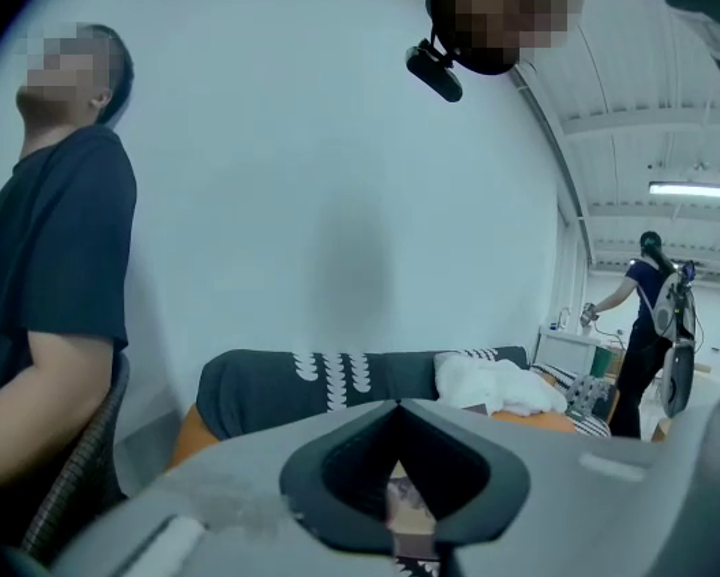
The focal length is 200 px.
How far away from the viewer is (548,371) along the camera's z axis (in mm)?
853

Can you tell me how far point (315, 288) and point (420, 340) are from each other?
381 millimetres

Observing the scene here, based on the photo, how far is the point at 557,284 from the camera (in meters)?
2.177

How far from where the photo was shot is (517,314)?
39.61 inches

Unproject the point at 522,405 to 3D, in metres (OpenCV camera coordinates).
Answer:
(0.479, 0.354, 0.442)

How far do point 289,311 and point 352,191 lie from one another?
33.2 cm

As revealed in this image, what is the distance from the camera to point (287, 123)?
0.411 m

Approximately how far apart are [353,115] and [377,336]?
623 mm

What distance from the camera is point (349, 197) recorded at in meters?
0.502

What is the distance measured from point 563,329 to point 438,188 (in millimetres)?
2002

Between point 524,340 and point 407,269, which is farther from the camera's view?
point 524,340

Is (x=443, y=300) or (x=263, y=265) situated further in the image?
(x=443, y=300)

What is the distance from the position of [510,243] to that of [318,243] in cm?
100.0

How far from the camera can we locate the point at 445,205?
0.655m

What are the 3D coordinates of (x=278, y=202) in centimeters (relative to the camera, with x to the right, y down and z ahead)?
(-18.1, -18.8, 42.9)

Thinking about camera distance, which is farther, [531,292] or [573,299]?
[573,299]

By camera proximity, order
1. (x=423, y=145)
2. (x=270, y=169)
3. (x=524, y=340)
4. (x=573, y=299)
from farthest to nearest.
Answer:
1. (x=573, y=299)
2. (x=524, y=340)
3. (x=423, y=145)
4. (x=270, y=169)

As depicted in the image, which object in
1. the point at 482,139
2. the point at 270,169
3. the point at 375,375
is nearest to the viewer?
the point at 270,169

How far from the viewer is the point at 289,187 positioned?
43.5 cm

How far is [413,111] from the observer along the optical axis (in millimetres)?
566

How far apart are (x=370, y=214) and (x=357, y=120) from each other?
277mm

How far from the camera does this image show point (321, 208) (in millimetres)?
473

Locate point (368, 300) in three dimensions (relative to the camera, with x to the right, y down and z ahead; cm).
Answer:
(2.3, 3.3, 54.6)
